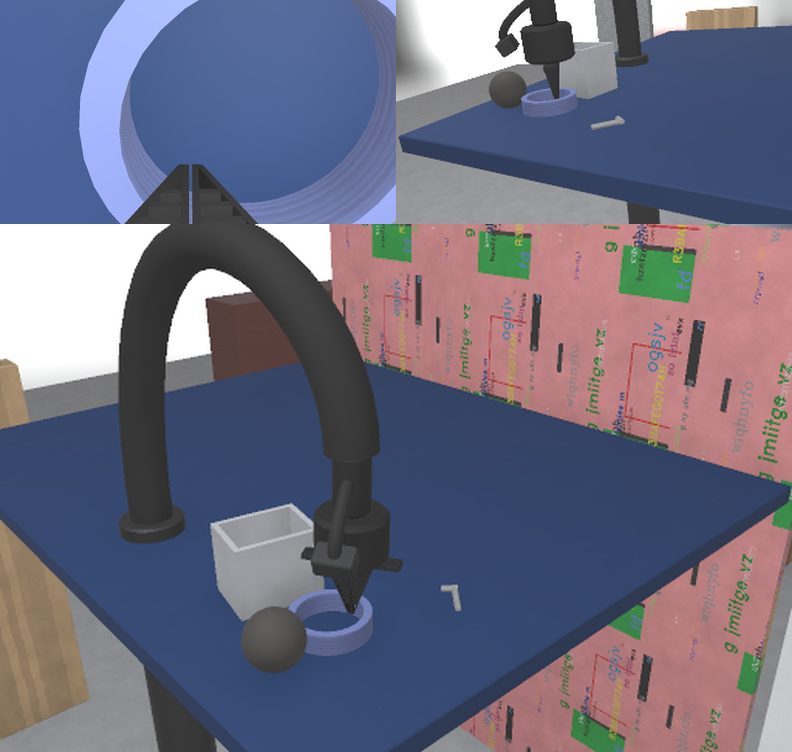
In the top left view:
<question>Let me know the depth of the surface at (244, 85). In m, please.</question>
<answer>0.113</answer>
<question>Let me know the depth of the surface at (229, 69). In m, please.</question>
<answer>0.111</answer>
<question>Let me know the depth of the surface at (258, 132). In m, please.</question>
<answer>0.120</answer>
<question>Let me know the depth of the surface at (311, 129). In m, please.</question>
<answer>0.121</answer>
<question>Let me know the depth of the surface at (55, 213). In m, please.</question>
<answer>0.128</answer>
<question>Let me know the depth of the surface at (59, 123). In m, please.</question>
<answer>0.115</answer>
